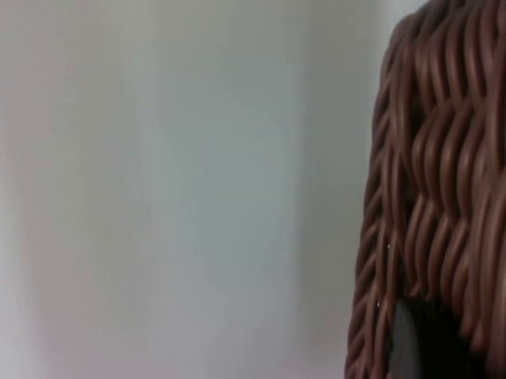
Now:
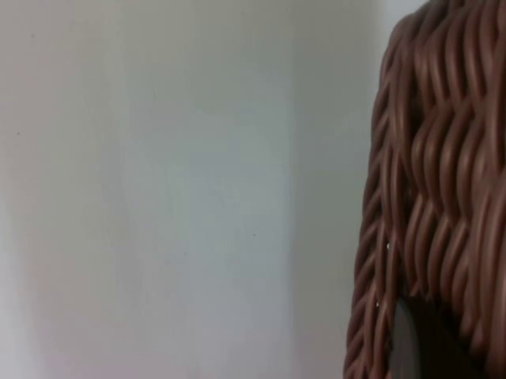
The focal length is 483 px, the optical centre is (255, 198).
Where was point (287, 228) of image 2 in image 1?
[293, 228]
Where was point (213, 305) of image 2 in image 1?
[220, 298]
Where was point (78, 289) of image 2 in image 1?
[96, 278]
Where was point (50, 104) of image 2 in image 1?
[76, 107]
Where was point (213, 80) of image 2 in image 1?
[228, 87]
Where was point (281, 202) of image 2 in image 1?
[288, 203]
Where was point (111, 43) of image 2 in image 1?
[134, 51]
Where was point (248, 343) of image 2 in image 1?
[252, 335]
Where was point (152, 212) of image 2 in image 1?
[167, 209]
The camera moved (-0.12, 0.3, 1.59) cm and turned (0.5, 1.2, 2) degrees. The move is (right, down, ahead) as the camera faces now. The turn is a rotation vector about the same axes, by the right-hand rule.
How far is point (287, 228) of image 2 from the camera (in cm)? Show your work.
Match in image 1: (293, 228)
Lens distortion: small
Without the rotation = (293, 228) rotated by (-0.5, -1.2, -2) degrees = (284, 231)
Shift in x = 284 - 287 = -3 px, too small to triangulate
Depth by eye ≈ 29.1 cm
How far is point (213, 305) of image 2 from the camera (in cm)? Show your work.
Match in image 1: (220, 298)
Lens distortion: small
Without the rotation = (220, 298) rotated by (-0.5, -1.2, -2) degrees = (213, 304)
Shift in y = 304 - 305 = -1 px, too small to triangulate
Depth by eye ≈ 27.7 cm
